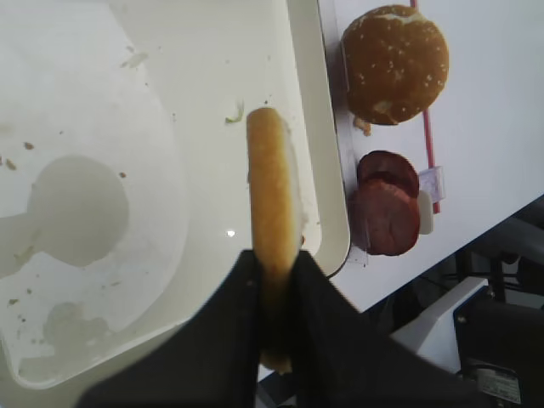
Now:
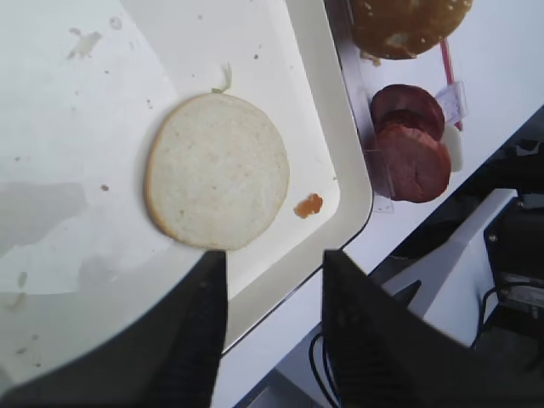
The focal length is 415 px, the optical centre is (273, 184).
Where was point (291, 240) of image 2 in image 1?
hidden
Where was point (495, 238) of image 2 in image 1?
[463, 320]
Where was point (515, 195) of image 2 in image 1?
[486, 284]
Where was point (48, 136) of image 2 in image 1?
[89, 119]
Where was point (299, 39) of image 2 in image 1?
[303, 98]
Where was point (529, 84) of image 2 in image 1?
[505, 189]
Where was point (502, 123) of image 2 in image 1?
[478, 217]
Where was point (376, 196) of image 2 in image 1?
[353, 247]
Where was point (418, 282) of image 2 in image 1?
hidden
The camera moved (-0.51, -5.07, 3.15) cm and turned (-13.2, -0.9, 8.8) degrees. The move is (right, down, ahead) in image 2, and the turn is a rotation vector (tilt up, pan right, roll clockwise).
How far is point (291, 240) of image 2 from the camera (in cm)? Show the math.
Same point in image 1: hidden, so can't triangulate
Depth: about 29.7 cm
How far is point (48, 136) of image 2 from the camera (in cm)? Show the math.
Same point in image 1: (89, 119)
Lens distortion: small
Without the rotation = (89, 119) rotated by (13.2, 0.9, -8.8) degrees = (71, 48)
Shift in y = 48 - 136 = -88 px
Pixels from centre = 48 - 184 = -136 px
Depth = (focal length * move down - pixels from centre * move ahead) / shift = (415 * (-5.07) - (-136) * 3.15) / (-88) = (-2104.05 - (-428.4)) / (-88) = -1675.65 / (-88) = 19.0 cm
